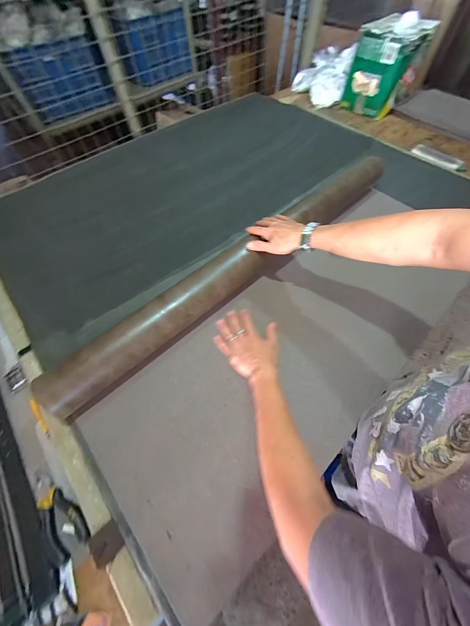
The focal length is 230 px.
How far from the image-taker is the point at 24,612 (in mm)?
348

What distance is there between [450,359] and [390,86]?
130.6cm

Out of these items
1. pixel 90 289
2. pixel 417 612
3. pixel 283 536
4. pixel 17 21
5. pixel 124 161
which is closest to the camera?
pixel 417 612

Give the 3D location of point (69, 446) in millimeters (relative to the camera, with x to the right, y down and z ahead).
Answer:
(-324, 261, 454)

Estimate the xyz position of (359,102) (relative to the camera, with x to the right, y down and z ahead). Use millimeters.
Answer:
(588, -995, 1097)

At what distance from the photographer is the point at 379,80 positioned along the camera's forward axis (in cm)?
100.4

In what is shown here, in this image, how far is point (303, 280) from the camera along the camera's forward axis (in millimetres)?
641

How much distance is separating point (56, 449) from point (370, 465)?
567 mm

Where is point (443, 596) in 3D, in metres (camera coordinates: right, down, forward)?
(0.134, 0.182, 0.149)

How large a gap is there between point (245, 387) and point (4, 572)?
0.481 m

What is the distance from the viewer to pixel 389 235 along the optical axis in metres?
0.375

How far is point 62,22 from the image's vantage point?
119.6cm

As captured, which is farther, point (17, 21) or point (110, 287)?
point (17, 21)

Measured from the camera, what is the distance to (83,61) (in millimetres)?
832

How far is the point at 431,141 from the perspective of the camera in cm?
100.9

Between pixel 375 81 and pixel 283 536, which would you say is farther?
pixel 375 81

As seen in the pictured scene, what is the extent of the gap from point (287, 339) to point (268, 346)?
0.056 metres

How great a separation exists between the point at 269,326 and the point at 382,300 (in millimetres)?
303

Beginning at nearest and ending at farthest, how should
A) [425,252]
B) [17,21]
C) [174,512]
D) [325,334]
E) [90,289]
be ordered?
[425,252] < [174,512] < [325,334] < [90,289] < [17,21]

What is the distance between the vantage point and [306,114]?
1.121 meters

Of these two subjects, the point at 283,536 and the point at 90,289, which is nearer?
the point at 283,536

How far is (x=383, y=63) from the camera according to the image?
3.117 ft

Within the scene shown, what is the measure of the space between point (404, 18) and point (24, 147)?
4.931 feet
